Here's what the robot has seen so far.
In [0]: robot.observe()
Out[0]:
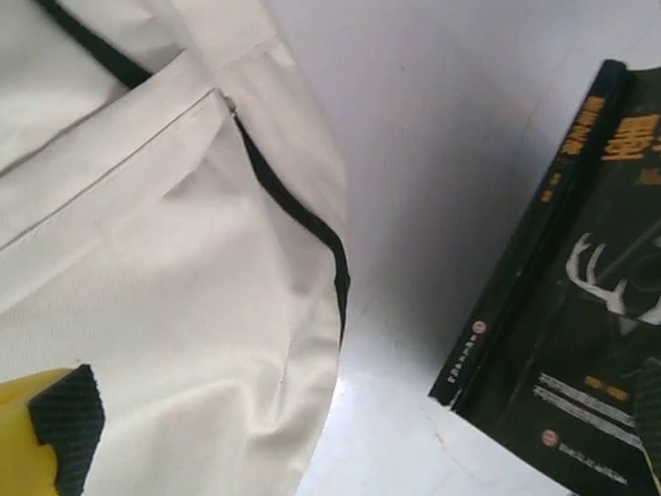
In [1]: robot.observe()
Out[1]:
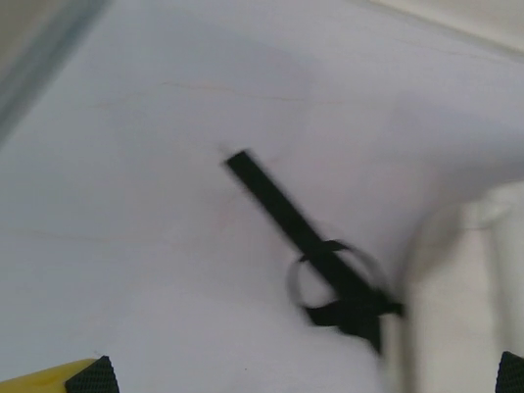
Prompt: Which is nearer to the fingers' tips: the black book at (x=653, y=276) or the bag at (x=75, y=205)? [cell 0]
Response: bag

